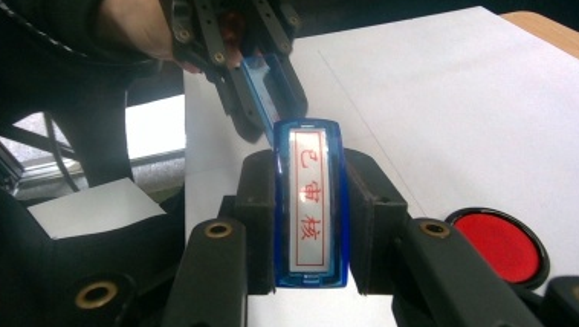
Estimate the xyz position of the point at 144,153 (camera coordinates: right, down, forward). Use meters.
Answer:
(-0.605, -0.042, 1.351)

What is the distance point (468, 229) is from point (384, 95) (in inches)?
7.81

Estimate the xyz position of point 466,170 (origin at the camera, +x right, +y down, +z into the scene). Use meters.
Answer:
(0.163, 0.006, 0.312)

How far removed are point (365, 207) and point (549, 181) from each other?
303mm

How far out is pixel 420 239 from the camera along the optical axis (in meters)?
0.070

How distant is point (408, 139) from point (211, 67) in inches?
9.20

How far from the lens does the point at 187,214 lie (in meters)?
0.294

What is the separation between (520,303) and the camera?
0.177 ft

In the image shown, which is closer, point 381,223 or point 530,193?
point 381,223

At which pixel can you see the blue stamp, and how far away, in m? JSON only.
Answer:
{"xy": [307, 200], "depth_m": 0.086}

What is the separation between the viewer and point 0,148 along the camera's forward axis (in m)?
1.146

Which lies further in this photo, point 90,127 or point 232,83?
point 90,127

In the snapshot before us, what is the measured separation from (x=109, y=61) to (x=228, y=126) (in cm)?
13.6

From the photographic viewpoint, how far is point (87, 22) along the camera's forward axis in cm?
27.4

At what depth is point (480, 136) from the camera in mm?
342

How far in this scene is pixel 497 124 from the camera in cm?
35.3

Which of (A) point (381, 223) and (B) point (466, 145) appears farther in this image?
(B) point (466, 145)

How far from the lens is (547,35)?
0.496 meters
